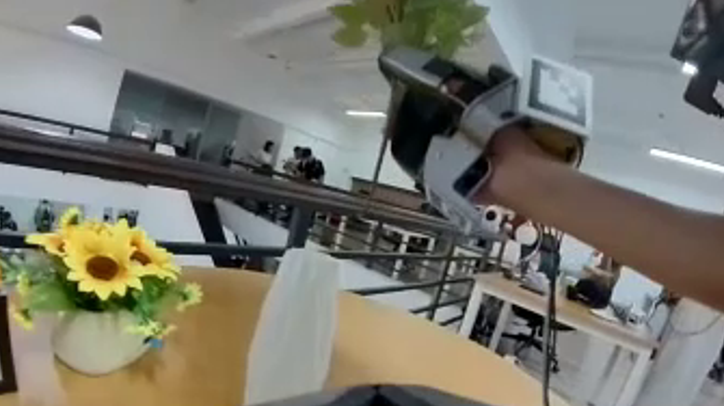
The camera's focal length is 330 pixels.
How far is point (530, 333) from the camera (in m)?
2.658
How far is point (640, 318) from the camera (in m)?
1.445
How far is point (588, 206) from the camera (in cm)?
24.5
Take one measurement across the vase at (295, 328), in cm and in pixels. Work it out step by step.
Real size ≈ 6.6 cm
Edges: (258, 322), (336, 336)
Size in the image = √((336 - 258)² + (336 - 322)²) = 79 px
